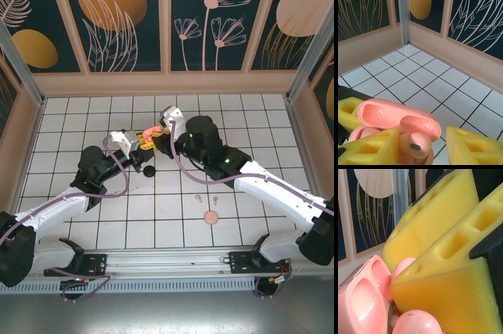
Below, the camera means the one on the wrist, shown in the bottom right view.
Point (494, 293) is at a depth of 6.1 centimetres.
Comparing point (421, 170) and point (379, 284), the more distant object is point (421, 170).
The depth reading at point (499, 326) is 6.6 centimetres.
